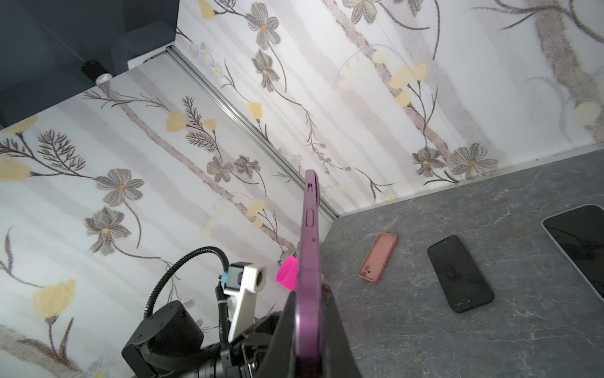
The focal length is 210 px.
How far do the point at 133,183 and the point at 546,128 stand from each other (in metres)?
1.089

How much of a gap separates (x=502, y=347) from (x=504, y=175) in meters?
0.355

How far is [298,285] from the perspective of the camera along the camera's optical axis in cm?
7.3

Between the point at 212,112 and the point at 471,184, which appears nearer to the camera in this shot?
the point at 471,184

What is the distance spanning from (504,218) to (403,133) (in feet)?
0.995

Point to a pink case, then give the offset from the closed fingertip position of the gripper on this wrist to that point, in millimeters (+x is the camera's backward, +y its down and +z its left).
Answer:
(378, 256), offset (-537, 159, -204)

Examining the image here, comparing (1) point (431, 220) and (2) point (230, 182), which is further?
(2) point (230, 182)

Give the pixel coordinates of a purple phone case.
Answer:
(308, 249)

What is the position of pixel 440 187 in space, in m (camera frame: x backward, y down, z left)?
(-0.669, 0.019, -0.407)

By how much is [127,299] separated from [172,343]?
494mm

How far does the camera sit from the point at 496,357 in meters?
0.317

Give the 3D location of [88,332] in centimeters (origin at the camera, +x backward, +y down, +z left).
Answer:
(-54.1, 35.8, 56.2)

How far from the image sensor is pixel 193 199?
2.463 ft

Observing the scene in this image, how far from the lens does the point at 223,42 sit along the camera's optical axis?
0.714 m

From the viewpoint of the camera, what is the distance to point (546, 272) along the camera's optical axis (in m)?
0.339

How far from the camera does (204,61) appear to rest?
804 mm

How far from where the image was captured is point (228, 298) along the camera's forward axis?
0.297m

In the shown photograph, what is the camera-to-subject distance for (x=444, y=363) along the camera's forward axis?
35.7 cm

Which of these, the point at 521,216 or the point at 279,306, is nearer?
the point at 521,216
